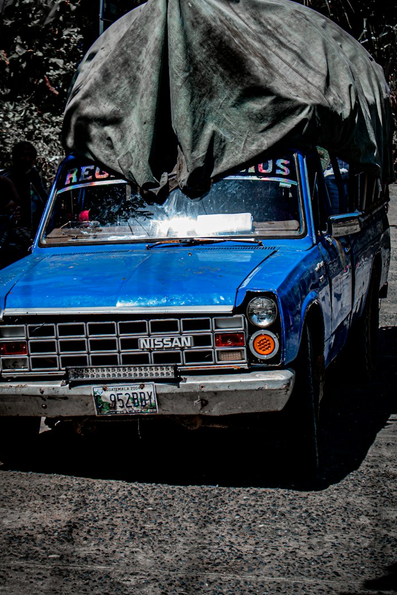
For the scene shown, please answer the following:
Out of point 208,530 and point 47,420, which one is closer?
point 208,530

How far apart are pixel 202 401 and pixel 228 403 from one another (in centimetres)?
14

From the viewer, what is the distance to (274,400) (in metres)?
4.87

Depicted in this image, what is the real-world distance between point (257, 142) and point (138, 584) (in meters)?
2.78

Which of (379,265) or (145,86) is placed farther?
(379,265)

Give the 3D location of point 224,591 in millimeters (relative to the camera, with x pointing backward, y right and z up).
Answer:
(-4116, 111, -1239)

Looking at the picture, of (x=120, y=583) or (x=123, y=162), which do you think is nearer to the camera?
(x=120, y=583)

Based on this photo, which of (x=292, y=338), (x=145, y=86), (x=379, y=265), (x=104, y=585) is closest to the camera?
(x=104, y=585)

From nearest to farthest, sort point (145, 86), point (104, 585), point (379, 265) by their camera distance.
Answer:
point (104, 585)
point (145, 86)
point (379, 265)

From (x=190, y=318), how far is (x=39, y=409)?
927 mm

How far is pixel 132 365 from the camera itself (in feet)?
16.5

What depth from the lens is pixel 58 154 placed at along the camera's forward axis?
1538 cm

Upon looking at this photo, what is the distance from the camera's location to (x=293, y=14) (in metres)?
6.51

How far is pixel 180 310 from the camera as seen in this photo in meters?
4.91

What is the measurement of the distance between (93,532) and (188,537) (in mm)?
467

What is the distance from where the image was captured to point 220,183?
607 centimetres

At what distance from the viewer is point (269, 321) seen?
4.88 metres

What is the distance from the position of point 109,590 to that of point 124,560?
0.99ft

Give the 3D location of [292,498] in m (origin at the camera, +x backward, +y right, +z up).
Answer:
(-5.14, 0.49, -1.06)

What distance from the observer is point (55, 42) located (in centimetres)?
1703

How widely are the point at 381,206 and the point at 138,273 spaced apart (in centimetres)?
403

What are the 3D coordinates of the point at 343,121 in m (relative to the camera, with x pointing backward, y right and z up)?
(-6.24, 0.95, 1.15)

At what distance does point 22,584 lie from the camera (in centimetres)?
418
